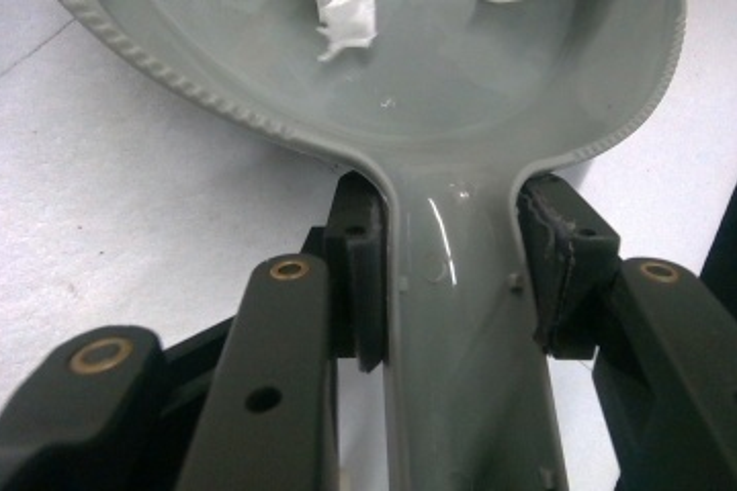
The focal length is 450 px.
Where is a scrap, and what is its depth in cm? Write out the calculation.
Location: (344, 25)
Opposite edges: (316, 30), (375, 30)
Apparent span = 375 - 316 = 59 px
Physical span ≈ 1.7 cm
Distance from the camera = focal length × physical span / apparent span = 450 × 1.7 / 59 = 13.0 cm
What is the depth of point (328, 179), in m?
0.120
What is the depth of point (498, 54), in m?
0.143
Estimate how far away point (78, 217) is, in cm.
10.4
